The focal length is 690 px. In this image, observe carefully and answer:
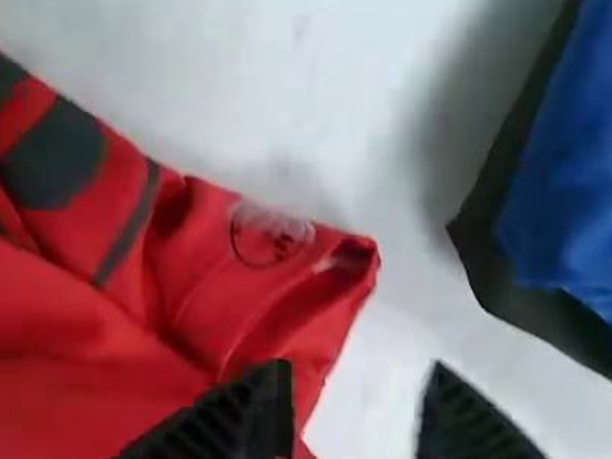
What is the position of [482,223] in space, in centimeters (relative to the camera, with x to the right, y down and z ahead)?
(5.7, -0.2, 22.1)

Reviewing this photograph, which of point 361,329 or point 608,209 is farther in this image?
point 361,329

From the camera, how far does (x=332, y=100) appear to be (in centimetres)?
23.5

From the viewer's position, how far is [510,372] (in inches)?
9.82

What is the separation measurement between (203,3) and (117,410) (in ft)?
0.420

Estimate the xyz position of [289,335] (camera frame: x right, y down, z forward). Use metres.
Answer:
(-0.005, 0.033, 0.212)

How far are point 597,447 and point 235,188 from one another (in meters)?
0.168

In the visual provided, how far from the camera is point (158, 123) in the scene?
0.223 meters

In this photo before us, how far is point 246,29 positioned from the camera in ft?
0.751

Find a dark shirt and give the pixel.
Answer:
[516, 286]

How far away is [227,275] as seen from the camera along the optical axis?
0.707 ft

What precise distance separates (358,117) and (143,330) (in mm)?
100

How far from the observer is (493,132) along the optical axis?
0.248m

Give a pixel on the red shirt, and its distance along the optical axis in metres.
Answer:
(26, 286), 0.194 metres

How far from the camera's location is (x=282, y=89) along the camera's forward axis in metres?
0.232

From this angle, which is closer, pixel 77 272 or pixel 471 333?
pixel 77 272

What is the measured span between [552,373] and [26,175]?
192 mm

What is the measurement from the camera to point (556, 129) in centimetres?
20.1

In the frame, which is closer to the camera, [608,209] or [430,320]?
[608,209]
